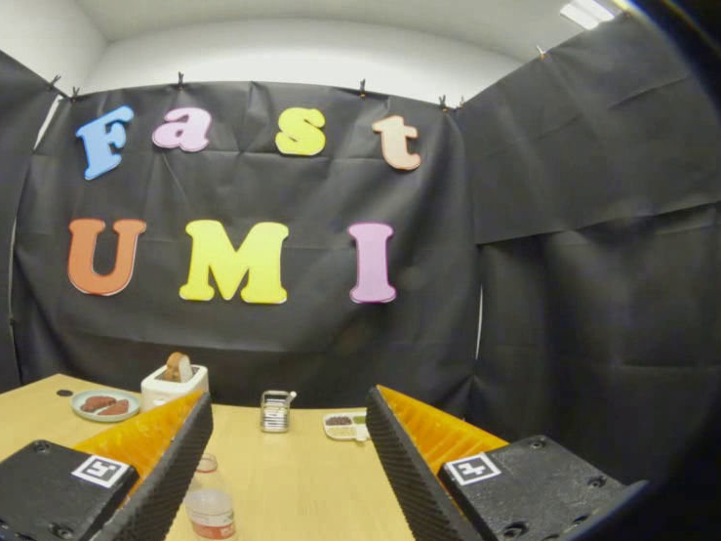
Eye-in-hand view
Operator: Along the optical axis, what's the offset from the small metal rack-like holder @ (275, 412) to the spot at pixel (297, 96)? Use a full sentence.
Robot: Depth-wise, the spot at pixel (297, 96) exceeds the small metal rack-like holder @ (275, 412) by 0.454 metres.
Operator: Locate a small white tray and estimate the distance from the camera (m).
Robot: (343, 426), 0.707 metres
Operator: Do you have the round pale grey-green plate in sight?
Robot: Yes
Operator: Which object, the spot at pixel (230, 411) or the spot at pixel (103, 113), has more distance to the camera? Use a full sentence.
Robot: Seen from the camera, of the spot at pixel (230, 411) and the spot at pixel (103, 113) the further one is the spot at pixel (103, 113).
